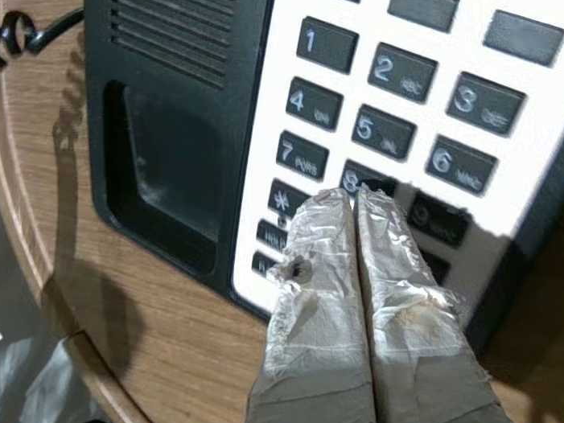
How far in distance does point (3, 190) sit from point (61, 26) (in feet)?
0.322

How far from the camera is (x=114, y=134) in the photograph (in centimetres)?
16.7

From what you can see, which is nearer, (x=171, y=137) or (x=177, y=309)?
(x=171, y=137)

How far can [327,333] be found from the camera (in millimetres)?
85

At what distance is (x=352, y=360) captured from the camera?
0.264 ft

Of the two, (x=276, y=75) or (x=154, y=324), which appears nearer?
(x=276, y=75)

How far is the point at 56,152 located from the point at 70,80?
3.6 cm

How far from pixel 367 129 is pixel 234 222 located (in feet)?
0.172

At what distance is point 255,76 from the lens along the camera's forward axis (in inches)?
5.09

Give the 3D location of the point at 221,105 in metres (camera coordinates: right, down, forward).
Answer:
(-0.016, -0.028, 0.139)

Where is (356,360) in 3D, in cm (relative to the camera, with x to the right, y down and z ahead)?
(1.2, 2.4, 8.0)

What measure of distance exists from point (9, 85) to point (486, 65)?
225 millimetres

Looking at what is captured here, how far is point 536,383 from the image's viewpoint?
153mm

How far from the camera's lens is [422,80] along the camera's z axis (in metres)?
0.111

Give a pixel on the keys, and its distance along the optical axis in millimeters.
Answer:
[384,133], 118 millimeters

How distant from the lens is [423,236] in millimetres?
122

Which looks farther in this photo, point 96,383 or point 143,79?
point 96,383

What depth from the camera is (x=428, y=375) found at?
0.079 m
